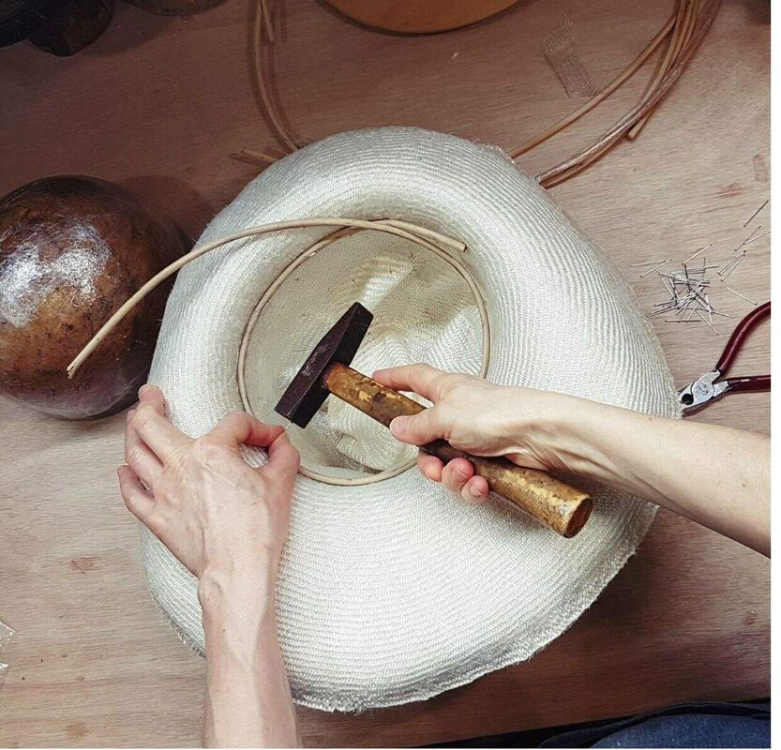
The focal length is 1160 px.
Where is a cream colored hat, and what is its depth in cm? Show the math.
Location: (357, 488)
Edges: (395, 127), (418, 699)
Apparent size = √((418 - 395)² + (699 - 127)²) = 572 px
Real size ≈ 41.0 cm
Depth = focal length × real size / apparent size = 1160 × 41.0 / 572 = 83.1 cm
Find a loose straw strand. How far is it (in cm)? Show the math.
Location: (245, 234)
Edges: (67, 367), (461, 243)
Apparent size = √((461 - 67)² + (367 - 243)²) = 413 px
Real size ≈ 29.8 cm
Depth = focal length × real size / apparent size = 1160 × 29.8 / 413 = 83.7 cm
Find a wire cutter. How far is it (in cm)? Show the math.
Location: (714, 377)
Edges: (686, 414), (769, 302)
Apparent size = √((769 - 686)² + (414 - 302)²) = 139 px
Real size ≈ 11.5 cm
Depth = focal length × real size / apparent size = 1160 × 11.5 / 139 = 96.0 cm
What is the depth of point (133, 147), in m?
1.08
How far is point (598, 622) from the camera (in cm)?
96.8
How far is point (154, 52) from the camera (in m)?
1.09
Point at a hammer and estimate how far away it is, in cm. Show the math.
Location: (393, 403)
Edges: (308, 358), (584, 521)
Apparent size = √((584 - 308)² + (521 - 358)²) = 321 px
Real size ≈ 22.8 cm
Depth = focal length × real size / apparent size = 1160 × 22.8 / 321 = 82.4 cm
